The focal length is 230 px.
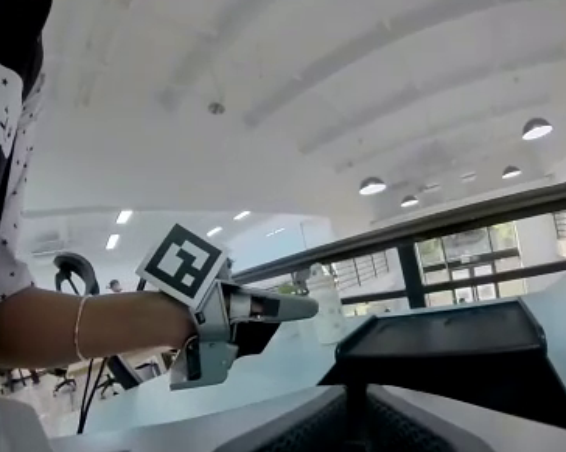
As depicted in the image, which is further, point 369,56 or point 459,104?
point 459,104

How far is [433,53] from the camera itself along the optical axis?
278.3cm

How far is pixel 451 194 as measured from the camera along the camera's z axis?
208.08 inches

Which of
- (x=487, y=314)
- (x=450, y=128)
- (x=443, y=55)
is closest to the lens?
(x=487, y=314)

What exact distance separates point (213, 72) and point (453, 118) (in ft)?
14.803

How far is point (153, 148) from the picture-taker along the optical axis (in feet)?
10.712

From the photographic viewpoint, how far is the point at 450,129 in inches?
168.36

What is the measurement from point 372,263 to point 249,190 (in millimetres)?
3359

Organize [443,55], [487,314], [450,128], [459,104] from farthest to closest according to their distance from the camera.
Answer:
1. [450,128]
2. [459,104]
3. [443,55]
4. [487,314]

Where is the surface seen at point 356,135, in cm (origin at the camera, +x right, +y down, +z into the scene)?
(149.7, -199.2, 484.9)

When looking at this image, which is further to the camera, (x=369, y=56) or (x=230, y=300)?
(x=369, y=56)

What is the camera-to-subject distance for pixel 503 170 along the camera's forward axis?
13.840ft

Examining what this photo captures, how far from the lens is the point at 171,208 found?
3458mm

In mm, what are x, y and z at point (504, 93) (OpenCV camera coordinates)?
(3932, -2813, 3024)

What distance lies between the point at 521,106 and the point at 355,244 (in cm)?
567.3

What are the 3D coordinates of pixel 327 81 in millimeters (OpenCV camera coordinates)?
(577, -2289, 3476)

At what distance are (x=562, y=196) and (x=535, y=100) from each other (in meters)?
5.459

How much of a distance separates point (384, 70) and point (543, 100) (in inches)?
139.40

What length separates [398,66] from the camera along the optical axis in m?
3.121

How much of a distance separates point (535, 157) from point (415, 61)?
13.100ft

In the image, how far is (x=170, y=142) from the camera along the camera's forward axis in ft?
11.224

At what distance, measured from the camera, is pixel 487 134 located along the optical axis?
13.153 feet

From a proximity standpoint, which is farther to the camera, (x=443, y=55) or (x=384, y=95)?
(x=384, y=95)
